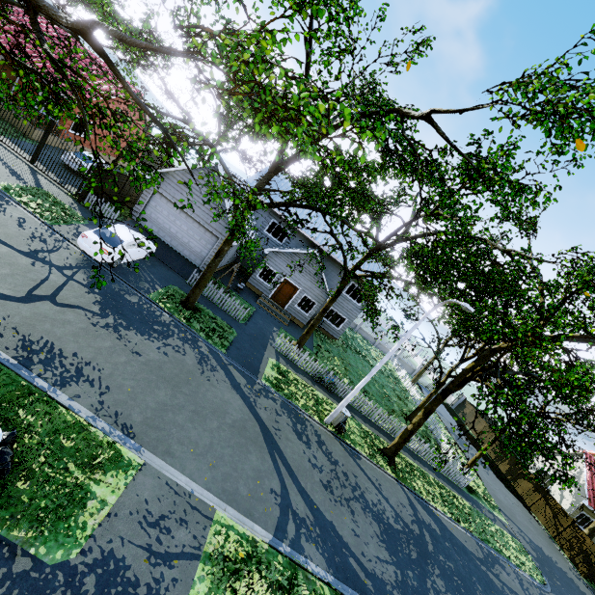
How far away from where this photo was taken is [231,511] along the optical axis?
8.51 meters

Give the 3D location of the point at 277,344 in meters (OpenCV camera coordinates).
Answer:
(-1.31, 3.05, 19.90)

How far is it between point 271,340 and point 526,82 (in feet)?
53.5

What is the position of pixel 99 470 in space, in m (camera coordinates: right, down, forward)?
(-4.58, 3.99, 7.10)

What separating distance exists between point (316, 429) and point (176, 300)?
9567 mm

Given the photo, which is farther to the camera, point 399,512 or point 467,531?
point 467,531

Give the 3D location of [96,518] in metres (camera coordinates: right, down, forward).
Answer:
(-4.11, 4.52, 6.28)

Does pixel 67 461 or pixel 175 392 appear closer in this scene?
pixel 67 461

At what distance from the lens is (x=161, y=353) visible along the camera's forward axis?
11.9m

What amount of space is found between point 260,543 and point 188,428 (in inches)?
149

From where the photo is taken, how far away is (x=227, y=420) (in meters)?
11.3

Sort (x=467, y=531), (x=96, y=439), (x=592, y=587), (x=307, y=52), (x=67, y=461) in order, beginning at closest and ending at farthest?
(x=67, y=461) < (x=96, y=439) < (x=307, y=52) < (x=467, y=531) < (x=592, y=587)

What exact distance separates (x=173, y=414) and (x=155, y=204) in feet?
47.9

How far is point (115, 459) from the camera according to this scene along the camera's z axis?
24.8ft

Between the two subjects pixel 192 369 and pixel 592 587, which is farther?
pixel 592 587

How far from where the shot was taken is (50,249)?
12701mm

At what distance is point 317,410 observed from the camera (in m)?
16.5

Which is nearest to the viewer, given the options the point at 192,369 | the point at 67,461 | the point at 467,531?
the point at 67,461

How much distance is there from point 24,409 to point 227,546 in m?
5.80

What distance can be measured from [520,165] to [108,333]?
15829 millimetres

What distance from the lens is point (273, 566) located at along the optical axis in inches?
314

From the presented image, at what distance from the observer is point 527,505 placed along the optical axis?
91.4ft

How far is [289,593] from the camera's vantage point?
302 inches
